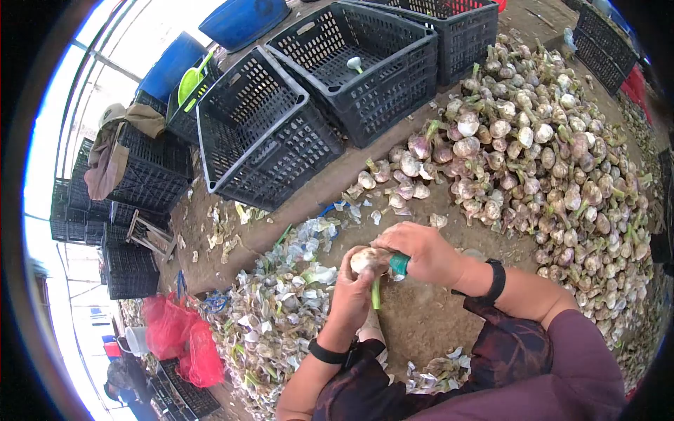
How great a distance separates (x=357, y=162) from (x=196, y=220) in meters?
0.68

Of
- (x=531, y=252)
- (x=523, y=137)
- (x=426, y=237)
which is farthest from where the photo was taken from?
(x=531, y=252)

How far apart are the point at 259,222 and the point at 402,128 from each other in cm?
50.7

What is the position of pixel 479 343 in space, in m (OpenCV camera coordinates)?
(0.216, 0.226, 0.287)

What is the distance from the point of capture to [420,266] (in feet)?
0.84

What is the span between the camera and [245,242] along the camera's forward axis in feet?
2.03

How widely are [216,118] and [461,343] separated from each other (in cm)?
110.5

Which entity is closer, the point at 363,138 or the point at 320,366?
the point at 320,366

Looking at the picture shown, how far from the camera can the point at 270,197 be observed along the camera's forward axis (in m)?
0.55

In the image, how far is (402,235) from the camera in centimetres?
27.1

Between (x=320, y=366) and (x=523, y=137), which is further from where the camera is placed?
(x=523, y=137)

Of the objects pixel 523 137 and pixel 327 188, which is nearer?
pixel 523 137

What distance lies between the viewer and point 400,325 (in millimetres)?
574

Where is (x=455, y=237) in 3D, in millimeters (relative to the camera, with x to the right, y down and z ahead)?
(293, 66, 588)

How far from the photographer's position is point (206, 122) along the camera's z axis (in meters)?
0.52

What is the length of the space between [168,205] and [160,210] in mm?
70

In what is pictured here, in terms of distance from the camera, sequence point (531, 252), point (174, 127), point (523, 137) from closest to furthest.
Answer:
point (523, 137) → point (531, 252) → point (174, 127)

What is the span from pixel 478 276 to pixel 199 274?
0.88 metres

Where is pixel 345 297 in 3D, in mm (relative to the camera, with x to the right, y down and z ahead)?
(-17, 123, 306)

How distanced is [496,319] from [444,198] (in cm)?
42.6

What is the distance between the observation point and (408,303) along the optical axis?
22.95 inches

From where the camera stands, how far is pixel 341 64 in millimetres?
620

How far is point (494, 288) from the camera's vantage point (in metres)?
0.24
